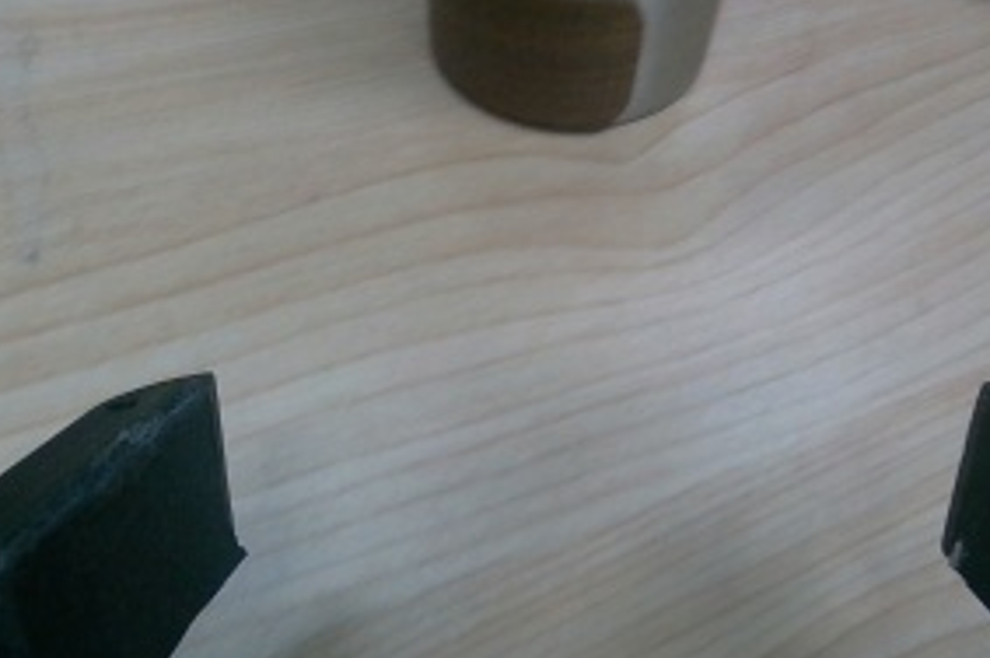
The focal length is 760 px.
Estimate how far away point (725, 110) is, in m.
0.176
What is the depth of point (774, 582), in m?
0.119
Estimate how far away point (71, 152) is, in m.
0.161
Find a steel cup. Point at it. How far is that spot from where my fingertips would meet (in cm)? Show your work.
Where the fingertips would meet: pixel (582, 436), depth ≈ 11.4 cm
Steel cup: pixel (571, 33), depth ≈ 14.8 cm
Forward = object depth - fingertip depth = 14.8 - 11.4 = 3.4 cm
Right of the fingertips ≈ 0.1 cm
Down from the fingertips ≈ -7.6 cm
Straight-line distance = √(forward² + right² + down²) = √(3.4² + 0.1² + (-7.6)²) = 8.3 cm
